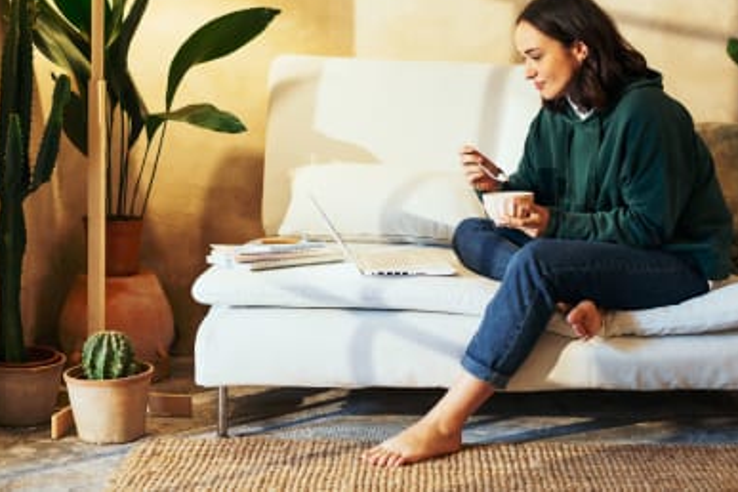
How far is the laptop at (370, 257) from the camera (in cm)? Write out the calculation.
Edges: (311, 201), (458, 272)
Real size: about 38.1 cm
Size in pixels = sqrt((458 - 311)^2 + (272 - 201)^2) = 163 px
Focal length: about 1240 px
Depth = focal length * real size / size in pixels = 1240 * 38.1 / 163 = 289.8 cm
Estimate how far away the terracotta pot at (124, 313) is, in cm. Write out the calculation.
Edges: (58, 324), (174, 324)
Real size: about 31.5 cm
Size in pixels = 174 - 58 = 116 px
Depth = focal length * real size / size in pixels = 1240 * 31.5 / 116 = 336.7 cm
